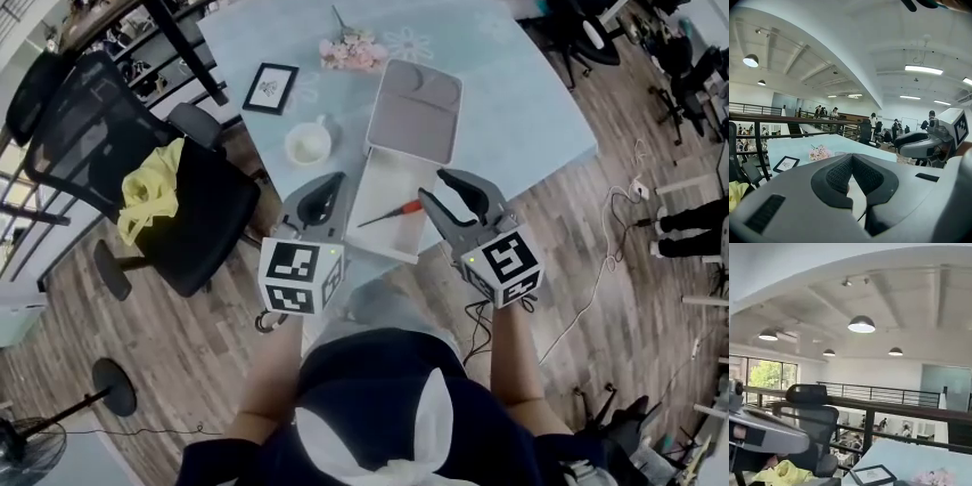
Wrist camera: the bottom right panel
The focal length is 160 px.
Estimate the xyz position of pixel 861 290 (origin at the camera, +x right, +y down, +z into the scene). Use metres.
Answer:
(0.255, -1.925, 4.155)

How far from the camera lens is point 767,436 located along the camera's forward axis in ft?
0.50

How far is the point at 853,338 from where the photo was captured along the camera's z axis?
6206 mm

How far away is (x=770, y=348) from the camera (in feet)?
17.82

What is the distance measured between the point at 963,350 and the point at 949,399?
1851mm

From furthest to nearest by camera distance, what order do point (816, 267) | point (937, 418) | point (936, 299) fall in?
point (936, 299) → point (816, 267) → point (937, 418)

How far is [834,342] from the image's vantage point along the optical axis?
20.535 ft

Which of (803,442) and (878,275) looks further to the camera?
(878,275)

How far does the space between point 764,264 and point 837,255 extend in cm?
116.3

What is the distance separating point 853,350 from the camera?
20.292 feet

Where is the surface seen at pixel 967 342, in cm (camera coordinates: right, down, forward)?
(407.2, -92.0, 504.5)

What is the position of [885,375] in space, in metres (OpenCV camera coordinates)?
(1.292, 0.372, 5.832)

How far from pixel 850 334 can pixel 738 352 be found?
385.6cm

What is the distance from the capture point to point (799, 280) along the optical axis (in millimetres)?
1693

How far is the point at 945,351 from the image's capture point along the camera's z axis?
530.0 cm

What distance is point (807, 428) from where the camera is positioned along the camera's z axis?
1.14m

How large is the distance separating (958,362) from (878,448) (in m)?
5.66

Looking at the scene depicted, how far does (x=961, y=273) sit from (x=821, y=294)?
333.8 cm

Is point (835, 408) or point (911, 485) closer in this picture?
point (911, 485)

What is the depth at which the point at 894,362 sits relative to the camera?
227.89 inches

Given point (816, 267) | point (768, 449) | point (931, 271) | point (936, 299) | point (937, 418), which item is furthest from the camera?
point (936, 299)

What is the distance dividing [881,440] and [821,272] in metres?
1.59

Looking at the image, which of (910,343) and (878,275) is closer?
(878,275)
